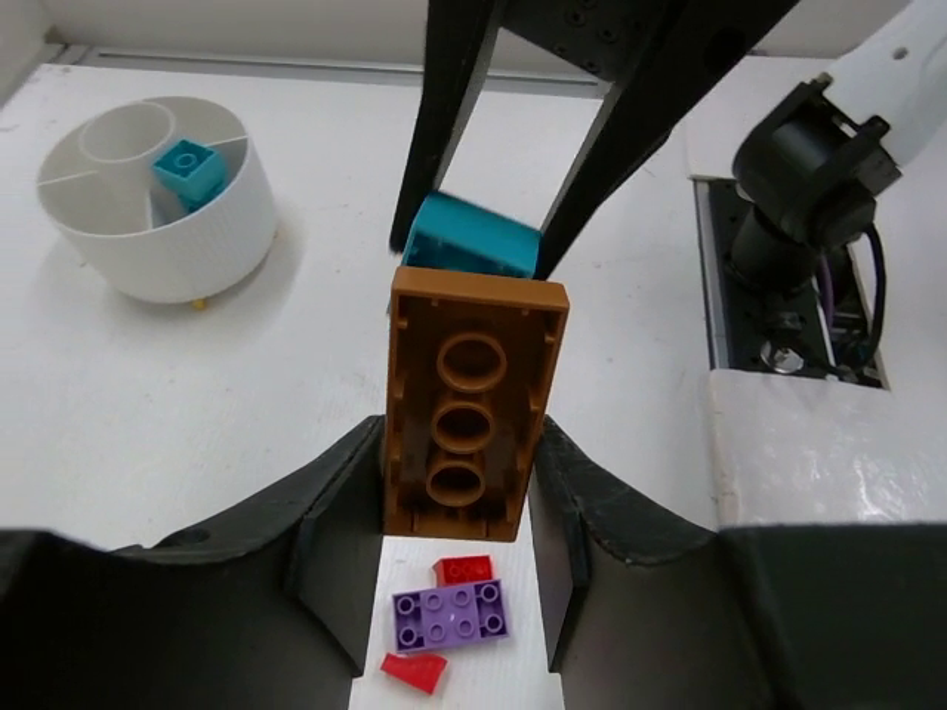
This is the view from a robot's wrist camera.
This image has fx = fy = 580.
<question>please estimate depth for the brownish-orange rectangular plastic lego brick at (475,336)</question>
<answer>109 mm</answer>
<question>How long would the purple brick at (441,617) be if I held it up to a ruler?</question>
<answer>61 mm</answer>
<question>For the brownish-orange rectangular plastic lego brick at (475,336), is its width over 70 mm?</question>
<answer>No</answer>
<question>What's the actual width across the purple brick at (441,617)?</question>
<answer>30 mm</answer>
